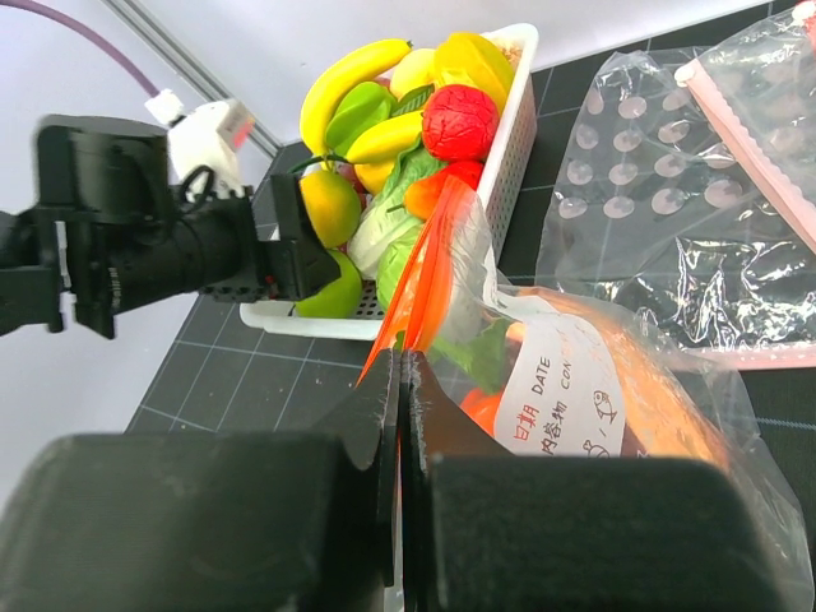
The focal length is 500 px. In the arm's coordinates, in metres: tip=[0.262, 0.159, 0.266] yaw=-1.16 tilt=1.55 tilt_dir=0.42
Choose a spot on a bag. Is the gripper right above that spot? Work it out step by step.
Bag: pixel (559, 375)
Where the gripper would land: (624, 540)
Offset right in the picture ≈ 0.034 m (measured parallel to the ground, though from here the point appears left of the landing spot)
Offset up in the picture ≈ 0.006 m
Picture right, in the arm's axes = (cos(yaw), sin(yaw)) = (cos(-1.16), sin(-1.16)) = (0.399, -0.917)
Picture up, in the arm's axes = (-sin(yaw), cos(yaw)) = (0.917, 0.399)
Move = offset right * picture right + offset up * picture up = 0.034 * (0.399, -0.917) + 0.006 * (0.917, 0.399) = (0.019, -0.029) m
Target = tip + move = (0.262, 0.159) + (0.019, -0.029) = (0.281, 0.130) m
Length of the move = sqrt(0.019^2 + (-0.029)^2) = 0.035 m
Lined up (within 0.02 m)? 0.035 >= 0.02, so no
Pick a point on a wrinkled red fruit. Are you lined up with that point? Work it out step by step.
Wrinkled red fruit: pixel (460, 115)
Where the gripper would land: (624, 540)
Offset right in the picture ≈ -0.020 m
Offset up in the picture ≈ 0.310 m
Picture right, in the arm's axes = (cos(yaw), sin(yaw)) = (cos(-1.16), sin(-1.16)) = (0.399, -0.917)
Picture up, in the arm's axes = (-sin(yaw), cos(yaw)) = (0.917, 0.399)
Move = offset right * picture right + offset up * picture up = -0.020 * (0.399, -0.917) + 0.310 * (0.917, 0.399) = (0.276, 0.142) m
Target = tip + move = (0.262, 0.159) + (0.276, 0.142) = (0.538, 0.301) m
Length of the move = sqrt(0.276^2 + 0.142^2) = 0.310 m
Lined up (within 0.02 m)? 0.310 >= 0.02, so no
